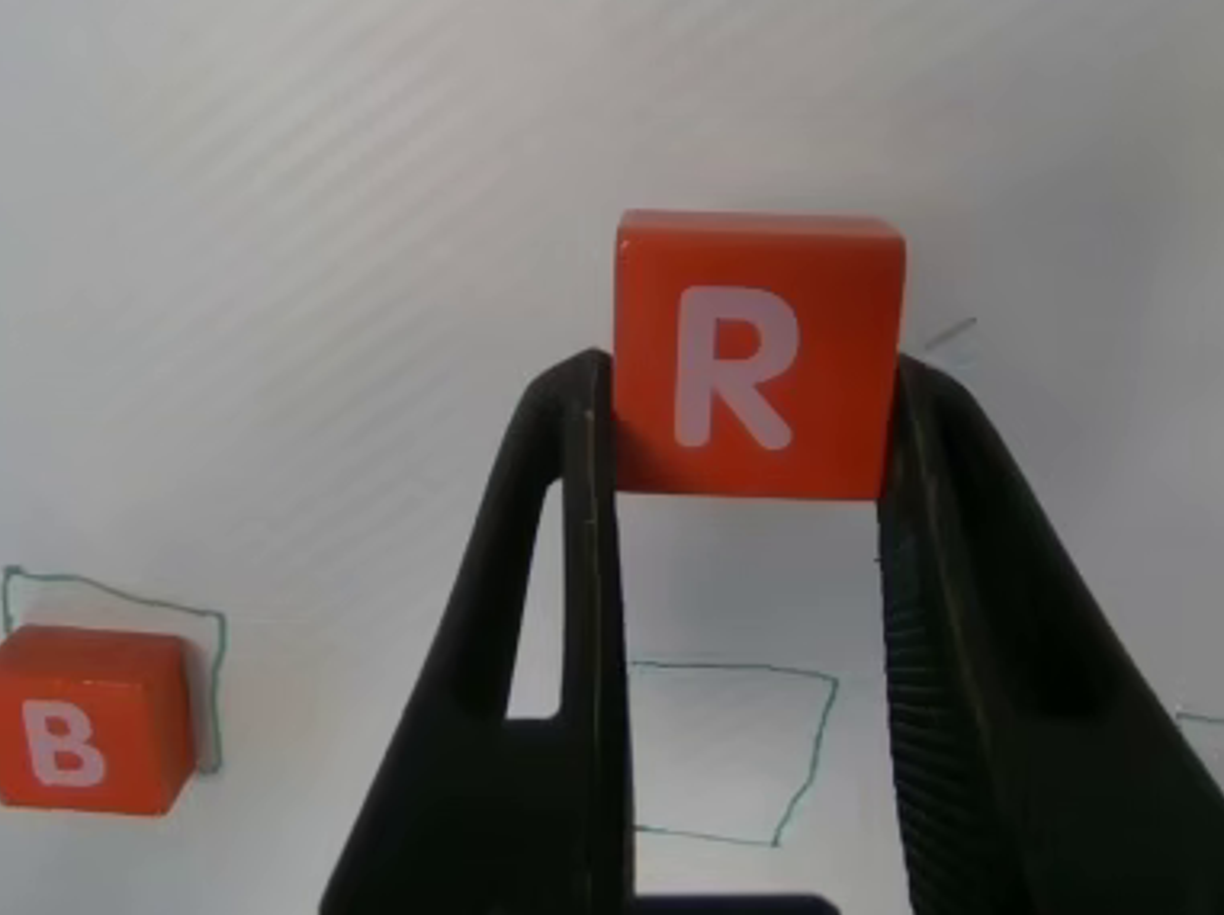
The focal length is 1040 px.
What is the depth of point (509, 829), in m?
0.070
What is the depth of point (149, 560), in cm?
18.2
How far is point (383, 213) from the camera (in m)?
0.160
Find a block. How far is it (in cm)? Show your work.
Position in the image: (756, 309)
Opposite edges: (616, 351), (895, 360)
Span in the image = √((895 − 616)² + (360 − 351)²) = 279 px
Real span ≈ 2.9 cm
Depth = focal length × real span ÷ span in the image = 1040 × 2.9 ÷ 279 = 10.8 cm
